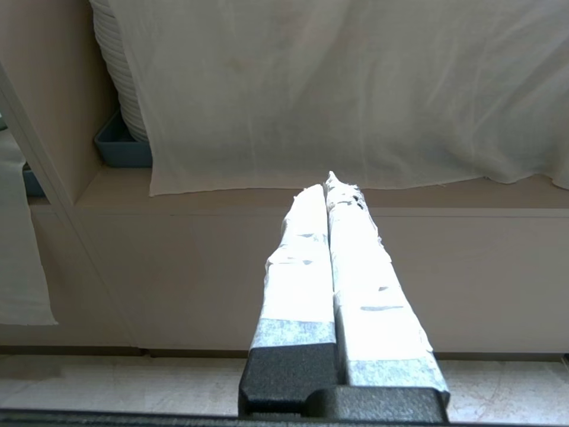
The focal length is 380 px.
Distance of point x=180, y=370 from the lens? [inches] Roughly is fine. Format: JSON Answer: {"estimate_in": 28}
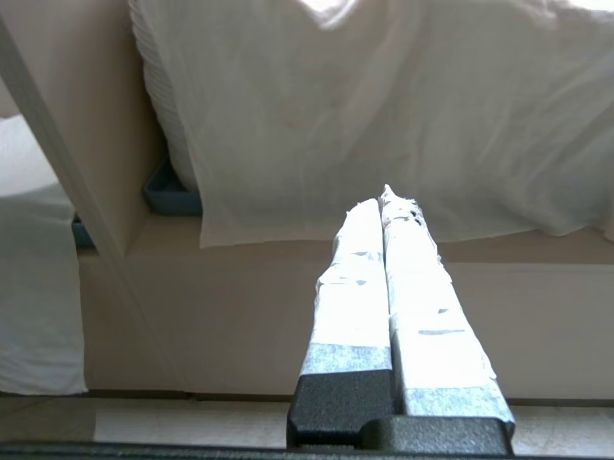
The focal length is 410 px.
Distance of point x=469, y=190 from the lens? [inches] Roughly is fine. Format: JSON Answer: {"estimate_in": 19}
